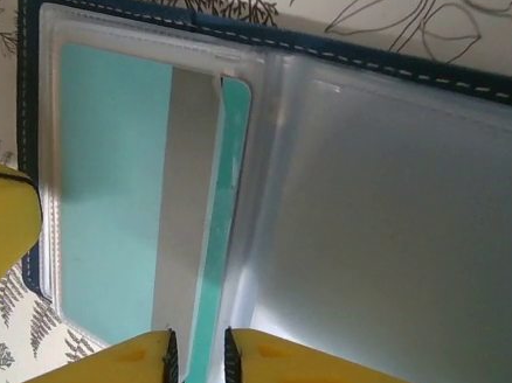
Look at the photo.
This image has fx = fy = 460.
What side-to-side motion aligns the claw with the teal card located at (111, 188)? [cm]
Left 2.3 cm.
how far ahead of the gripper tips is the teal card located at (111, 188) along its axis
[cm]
Roughly 3.8 cm.
